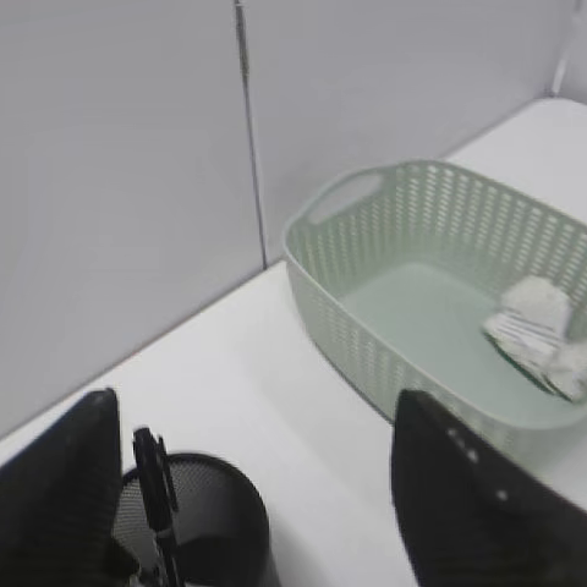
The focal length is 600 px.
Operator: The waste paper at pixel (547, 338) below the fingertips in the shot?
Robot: No
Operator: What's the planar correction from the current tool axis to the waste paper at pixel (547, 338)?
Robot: Right 194 millimeters and down 104 millimeters
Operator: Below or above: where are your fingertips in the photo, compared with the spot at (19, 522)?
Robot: Above
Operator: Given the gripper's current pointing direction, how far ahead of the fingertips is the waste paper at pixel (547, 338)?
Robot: 252 millimeters
